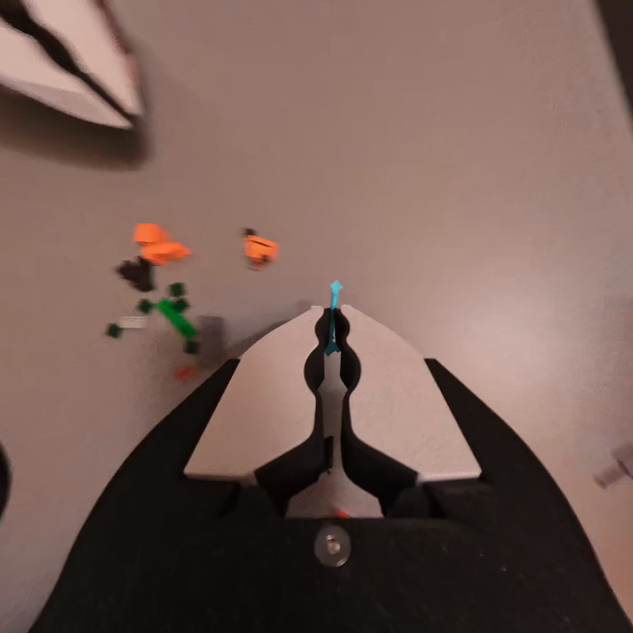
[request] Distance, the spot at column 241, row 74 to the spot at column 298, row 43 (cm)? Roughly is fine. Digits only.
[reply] 4
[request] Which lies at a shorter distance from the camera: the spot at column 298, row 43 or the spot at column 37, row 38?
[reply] spot at column 37, row 38
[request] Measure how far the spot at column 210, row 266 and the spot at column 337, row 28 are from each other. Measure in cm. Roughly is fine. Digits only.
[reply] 18
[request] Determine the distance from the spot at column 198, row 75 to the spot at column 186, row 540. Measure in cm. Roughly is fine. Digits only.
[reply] 27
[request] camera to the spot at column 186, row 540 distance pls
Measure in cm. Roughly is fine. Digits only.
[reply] 5
